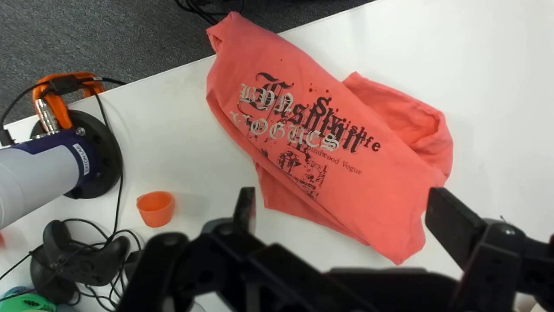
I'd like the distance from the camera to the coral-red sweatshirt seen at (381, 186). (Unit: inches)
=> 18.0 inches
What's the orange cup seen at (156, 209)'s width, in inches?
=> 2.3 inches
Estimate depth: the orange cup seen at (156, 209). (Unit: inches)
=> 21.3 inches
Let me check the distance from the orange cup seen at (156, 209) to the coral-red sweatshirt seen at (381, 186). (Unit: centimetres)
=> 36.8 centimetres
